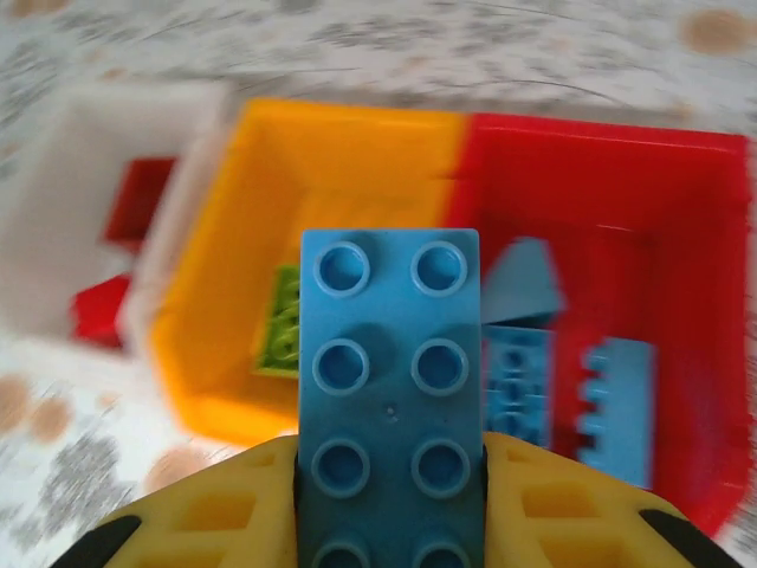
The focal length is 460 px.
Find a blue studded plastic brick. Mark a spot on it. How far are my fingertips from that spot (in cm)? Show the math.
Where the fingertips would meet: pixel (387, 459), depth ≈ 9.3 cm
Blue studded plastic brick: pixel (390, 456), depth ≈ 7.8 cm
Ahead = object depth - fingertip depth = 7.8 - 9.3 = -1.5 cm
Right of the fingertips ≈ 0.0 cm
Down from the fingertips ≈ -0.6 cm
Total distance = √(ahead² + right² + down²) = √((-1.5)² + 0.0² + (-0.6)²) = 1.6 cm
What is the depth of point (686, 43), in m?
0.299
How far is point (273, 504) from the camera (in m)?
0.066
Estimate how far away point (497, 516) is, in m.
0.067
